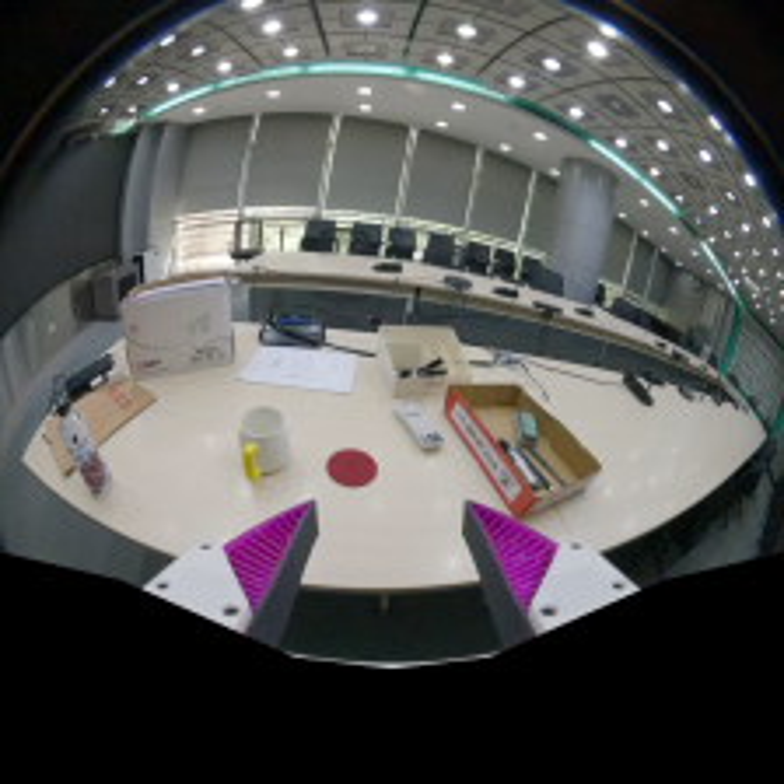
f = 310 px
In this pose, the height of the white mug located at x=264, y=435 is 87 mm.
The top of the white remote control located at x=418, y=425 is 27 mm above the table.
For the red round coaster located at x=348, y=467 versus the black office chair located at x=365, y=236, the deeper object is the black office chair.
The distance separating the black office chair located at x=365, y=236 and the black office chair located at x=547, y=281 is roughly 2815 mm.
